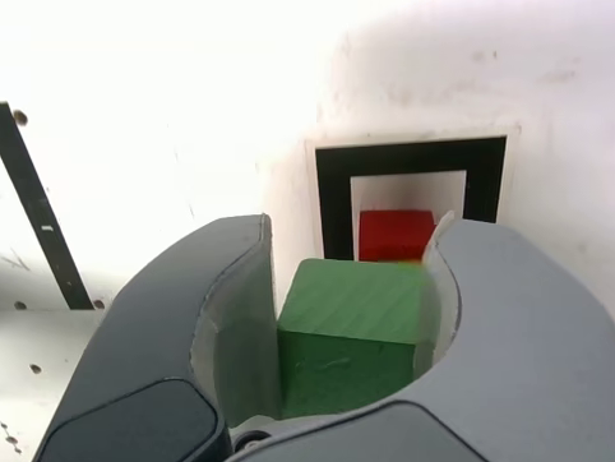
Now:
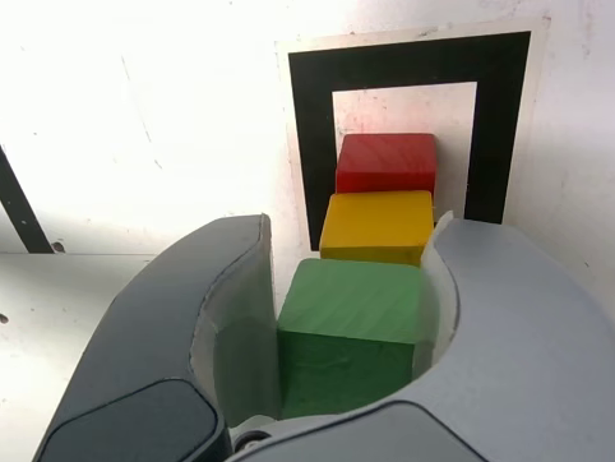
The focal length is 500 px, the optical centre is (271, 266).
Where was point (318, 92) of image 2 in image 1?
[339, 179]
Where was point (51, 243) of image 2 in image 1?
[92, 300]
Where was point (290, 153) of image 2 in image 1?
[313, 225]
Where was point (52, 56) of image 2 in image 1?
[113, 147]
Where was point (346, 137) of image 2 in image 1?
[361, 213]
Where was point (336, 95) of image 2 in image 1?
[353, 180]
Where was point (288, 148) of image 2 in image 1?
[312, 221]
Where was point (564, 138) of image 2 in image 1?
[536, 214]
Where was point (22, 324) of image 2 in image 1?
[54, 375]
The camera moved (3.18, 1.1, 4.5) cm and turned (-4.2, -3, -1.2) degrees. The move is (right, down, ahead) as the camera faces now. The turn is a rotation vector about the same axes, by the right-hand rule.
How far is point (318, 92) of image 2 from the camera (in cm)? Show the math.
Match in image 1: (339, 179)
Lens distortion: small
Without the rotation = (339, 179) rotated by (4.2, 3, 1.2) degrees = (369, 142)
Disparity in x = 369 − 318 = 51 px
Pixels from centre = 369 − 271 = 98 px
Depth = (focal length × move right − pixels from centre × move ahead) / disparity = (500 × 3.18 − 98 × 4.5) / 51 = (1590 − 441) / 51 = 1149 / 51 = 22.5 cm
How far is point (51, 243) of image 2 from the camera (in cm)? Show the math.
Match in image 1: (92, 300)
Lens distortion: small
Without the rotation = (92, 300) rotated by (4.2, 3, 1.2) degrees = (121, 260)
Disparity in x = 121 − 51 = 70 px
Pixels from centre = 121 − 271 = -150 px
Depth = (focal length × move right − pixels from centre × move ahead) / disparity = (500 × 3.18 − (-150) × 4.5) / 70 = (1590 − (-675)) / 70 = 2265 / 70 = 32.4 cm
